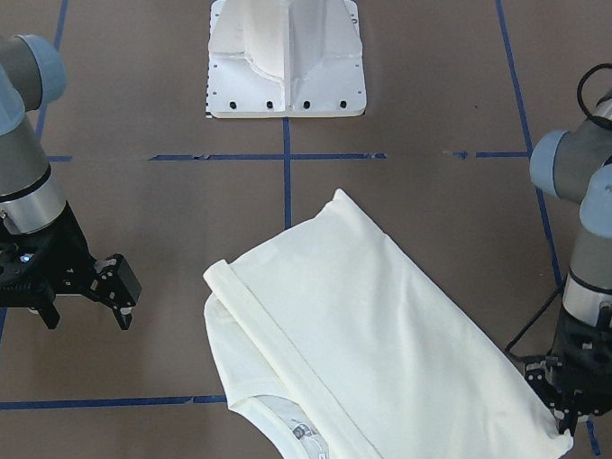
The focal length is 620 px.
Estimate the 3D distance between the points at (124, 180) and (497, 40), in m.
0.705
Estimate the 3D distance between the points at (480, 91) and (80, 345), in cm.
76.9
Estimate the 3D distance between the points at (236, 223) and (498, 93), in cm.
51.3
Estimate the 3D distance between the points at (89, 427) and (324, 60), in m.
0.699
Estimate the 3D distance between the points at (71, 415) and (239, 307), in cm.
26.0
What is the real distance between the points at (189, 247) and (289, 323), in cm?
19.7
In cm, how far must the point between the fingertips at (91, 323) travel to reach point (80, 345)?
11.0
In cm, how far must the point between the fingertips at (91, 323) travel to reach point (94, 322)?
11.7
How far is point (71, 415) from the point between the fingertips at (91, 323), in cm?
14.0
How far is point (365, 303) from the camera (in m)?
0.882
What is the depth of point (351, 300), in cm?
88.2
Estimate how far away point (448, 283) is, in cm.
91.6
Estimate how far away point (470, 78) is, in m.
1.085
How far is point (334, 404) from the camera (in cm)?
81.8
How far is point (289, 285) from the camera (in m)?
0.889
